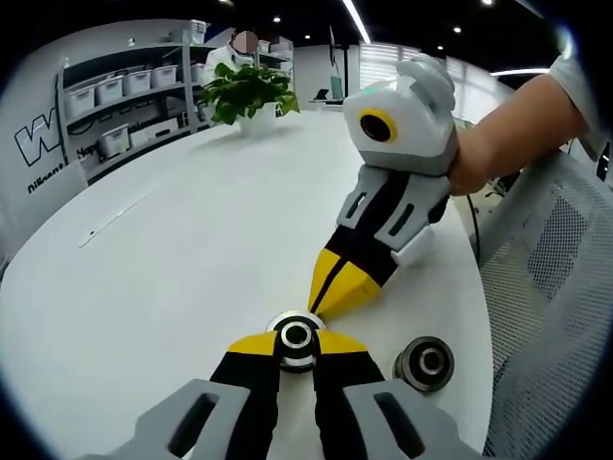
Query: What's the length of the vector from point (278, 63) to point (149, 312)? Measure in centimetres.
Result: 478.0
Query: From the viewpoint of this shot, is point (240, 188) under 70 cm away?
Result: Yep.
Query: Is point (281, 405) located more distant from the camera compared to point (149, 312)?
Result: Nope.
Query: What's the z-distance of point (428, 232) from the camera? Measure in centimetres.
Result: 11.8
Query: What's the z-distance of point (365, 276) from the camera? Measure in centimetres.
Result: 12.9
